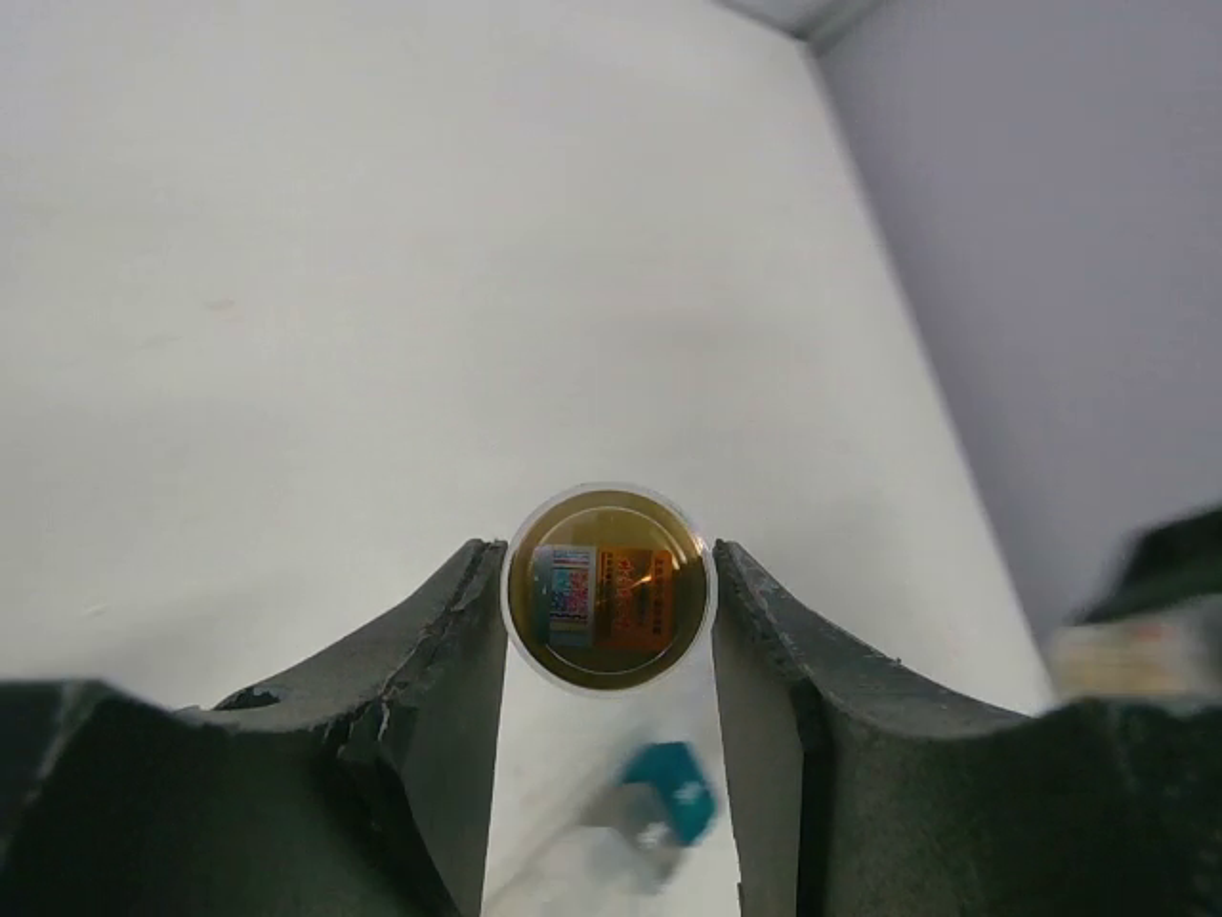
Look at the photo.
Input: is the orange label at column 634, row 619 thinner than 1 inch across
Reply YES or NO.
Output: YES
